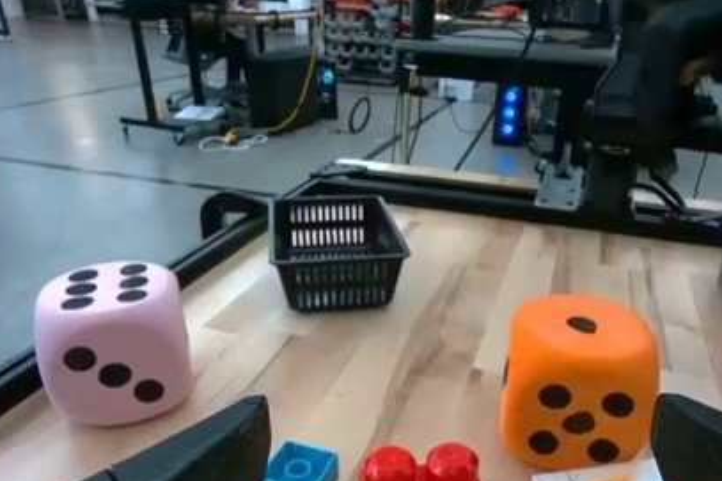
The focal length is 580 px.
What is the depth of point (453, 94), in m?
5.436
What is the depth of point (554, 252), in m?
0.615
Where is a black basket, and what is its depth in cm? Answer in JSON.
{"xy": [336, 261], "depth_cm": 45.9}
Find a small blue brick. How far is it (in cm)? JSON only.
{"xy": [300, 478], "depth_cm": 29.8}
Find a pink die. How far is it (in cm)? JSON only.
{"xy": [112, 338], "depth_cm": 32.6}
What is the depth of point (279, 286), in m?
0.524
